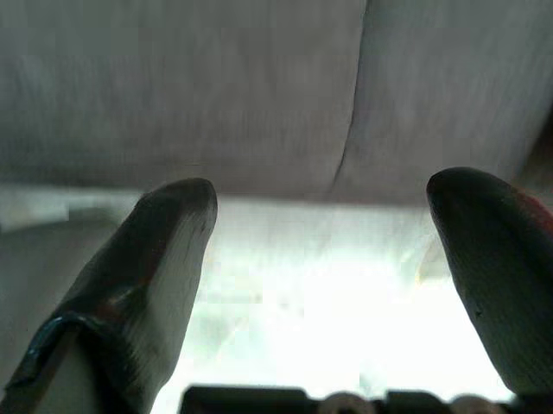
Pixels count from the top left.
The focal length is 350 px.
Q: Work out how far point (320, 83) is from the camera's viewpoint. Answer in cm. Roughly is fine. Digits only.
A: 22
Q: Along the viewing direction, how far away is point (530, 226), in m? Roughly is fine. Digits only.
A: 0.06
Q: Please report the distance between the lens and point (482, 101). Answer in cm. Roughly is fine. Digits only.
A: 23
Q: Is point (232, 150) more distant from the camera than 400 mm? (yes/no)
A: no
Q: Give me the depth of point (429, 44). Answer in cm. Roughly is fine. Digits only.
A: 22
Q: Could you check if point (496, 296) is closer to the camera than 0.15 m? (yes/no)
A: yes
